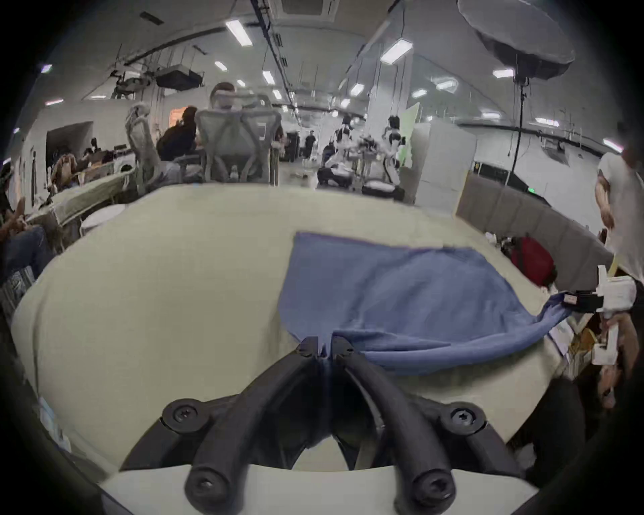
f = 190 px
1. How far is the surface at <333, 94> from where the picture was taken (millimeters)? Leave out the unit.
5611
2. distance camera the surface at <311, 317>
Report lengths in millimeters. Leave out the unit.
255
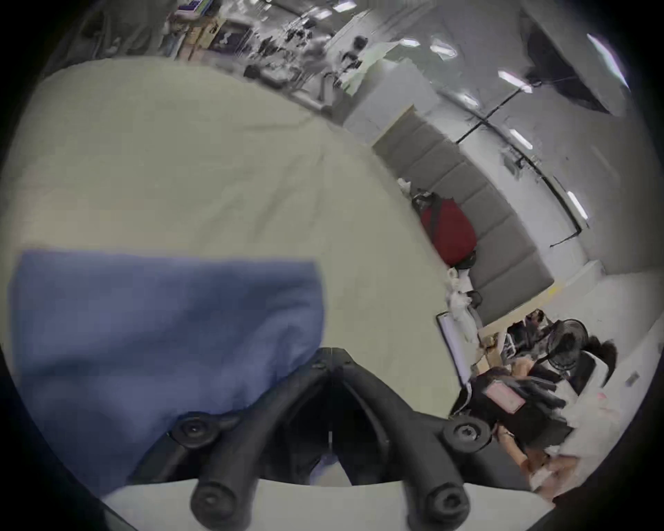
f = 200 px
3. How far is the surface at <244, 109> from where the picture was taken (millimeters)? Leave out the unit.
326
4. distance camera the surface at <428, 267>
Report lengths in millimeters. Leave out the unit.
485
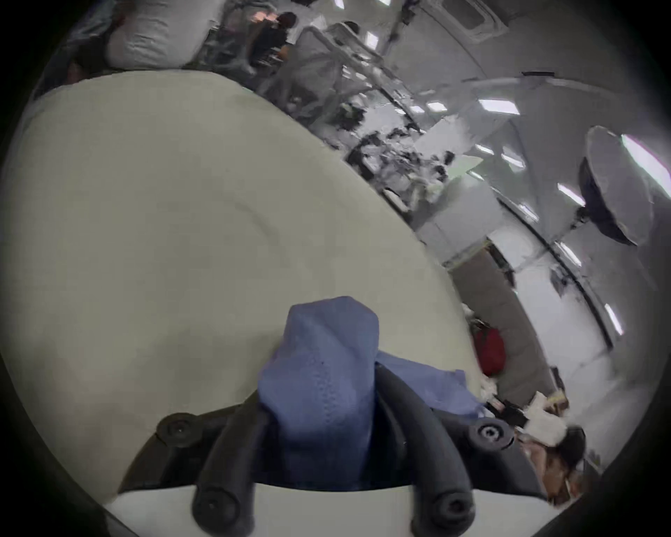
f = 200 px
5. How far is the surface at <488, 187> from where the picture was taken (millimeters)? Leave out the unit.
2508
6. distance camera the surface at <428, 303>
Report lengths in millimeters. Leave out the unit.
608
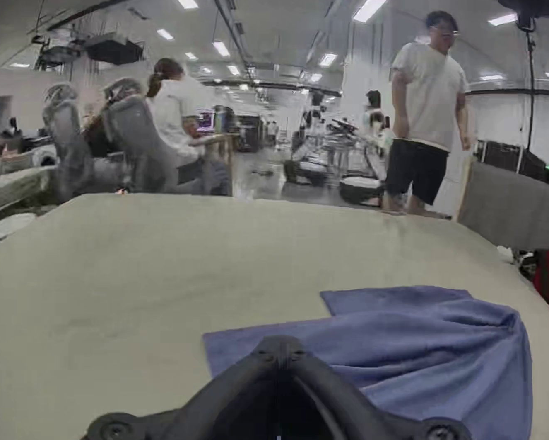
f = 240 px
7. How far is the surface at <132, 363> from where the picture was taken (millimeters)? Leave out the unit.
233
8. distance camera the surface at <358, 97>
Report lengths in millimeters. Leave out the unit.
5198
